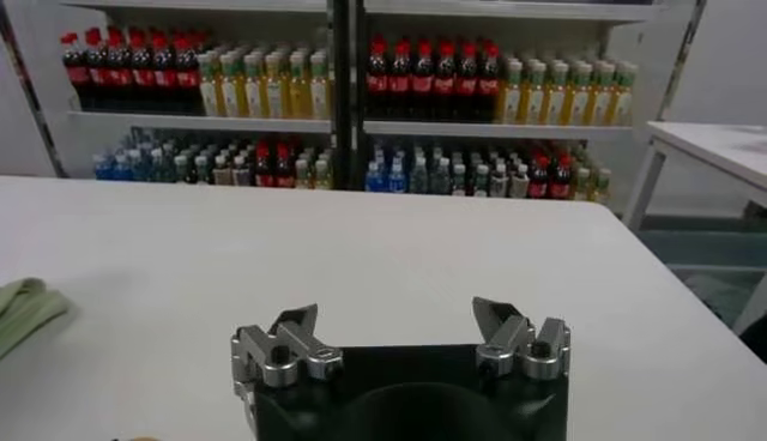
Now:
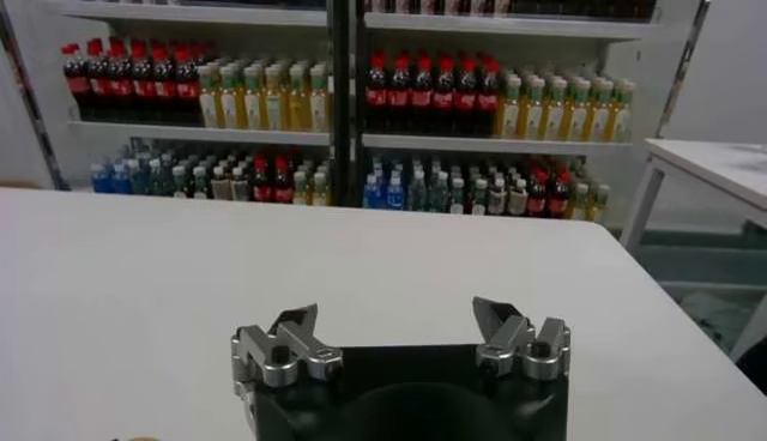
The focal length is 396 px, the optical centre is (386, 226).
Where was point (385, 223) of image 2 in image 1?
[390, 206]
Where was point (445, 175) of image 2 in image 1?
[446, 161]
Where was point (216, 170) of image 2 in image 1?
[218, 159]
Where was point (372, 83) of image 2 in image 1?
[372, 69]
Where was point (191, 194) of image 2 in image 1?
[192, 183]
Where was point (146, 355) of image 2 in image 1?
[162, 333]
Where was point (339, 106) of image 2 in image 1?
[340, 93]
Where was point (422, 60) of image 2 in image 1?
[422, 46]
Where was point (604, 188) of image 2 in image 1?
[605, 172]
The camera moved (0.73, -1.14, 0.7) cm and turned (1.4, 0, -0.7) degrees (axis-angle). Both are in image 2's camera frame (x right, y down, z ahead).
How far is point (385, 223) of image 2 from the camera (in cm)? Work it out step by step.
Same point in image 1: (390, 206)
Lens distortion: small
Without the rotation = (390, 206) rotated by (-1.4, 0, 0.7) degrees = (390, 216)
Shift in y = 216 − 223 = -7 px, too small to triangulate
Depth by eye ≈ 60.9 cm
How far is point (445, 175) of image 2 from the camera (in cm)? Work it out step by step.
Same point in image 1: (446, 161)
Lens distortion: small
Without the rotation = (446, 161) rotated by (-1.4, 0, 0.7) degrees = (447, 172)
Shift in y = 172 − 175 = -3 px, too small to triangulate
Depth by eye ≈ 137.3 cm
